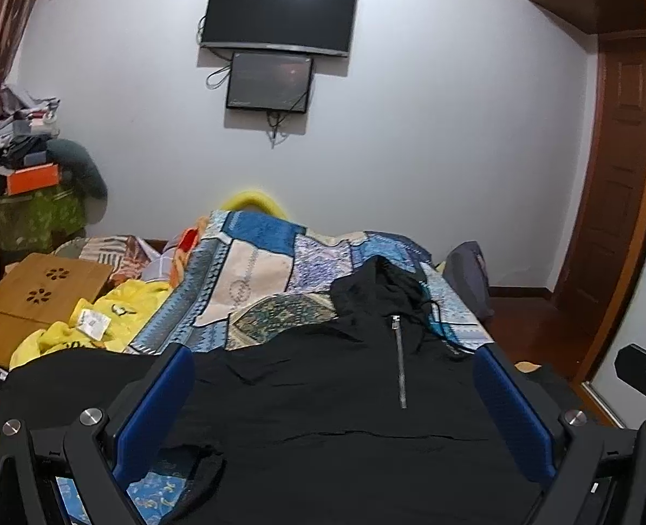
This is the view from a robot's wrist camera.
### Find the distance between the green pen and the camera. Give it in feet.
No green pen in view, so I can't say.

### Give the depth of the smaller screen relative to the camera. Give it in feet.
4.4 ft

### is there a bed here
yes

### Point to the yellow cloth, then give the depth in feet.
x=126, y=309, 2.0 ft

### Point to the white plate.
I can't see the white plate here.

